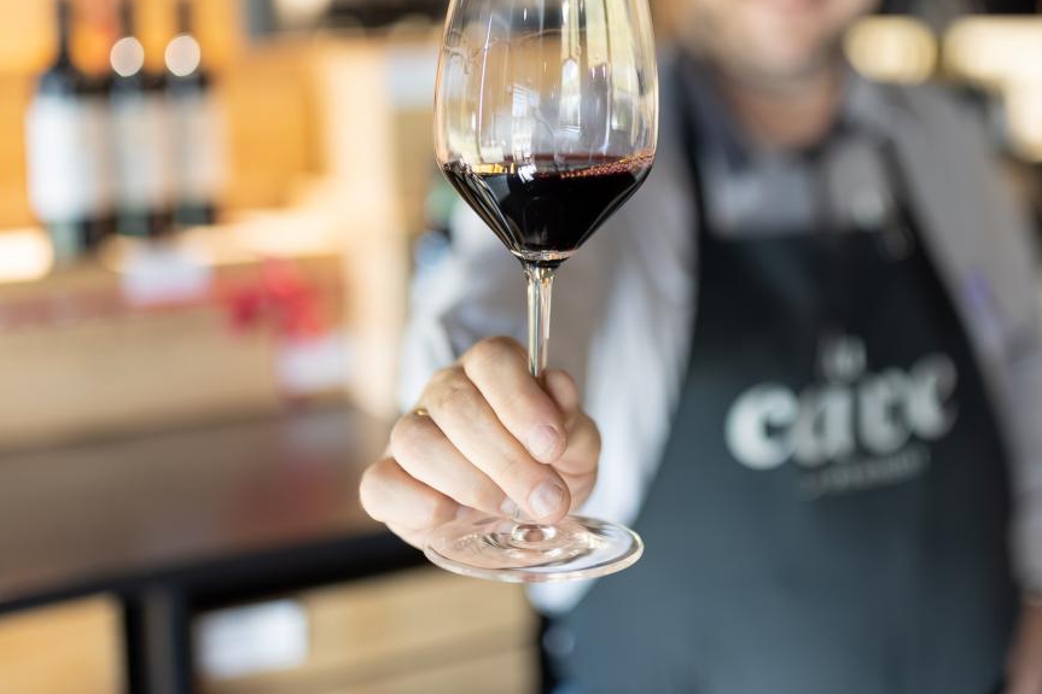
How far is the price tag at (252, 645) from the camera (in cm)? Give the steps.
Edges: (195, 651), (309, 630)
Actual size ~ 14.2 cm
Size in the image = sqrt((309 - 195)**2 + (651 - 630)**2) = 116 px
Focal length ~ 1400 px
Distance = focal length * actual size / size in the image = 1400 * 14.2 / 116 = 171.4 cm
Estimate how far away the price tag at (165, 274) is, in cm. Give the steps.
Edges: (117, 274), (212, 274)
Actual size ~ 14.3 cm
Size in the image = 212 - 117 = 95 px
Distance = focal length * actual size / size in the image = 1400 * 14.3 / 95 = 210.7 cm
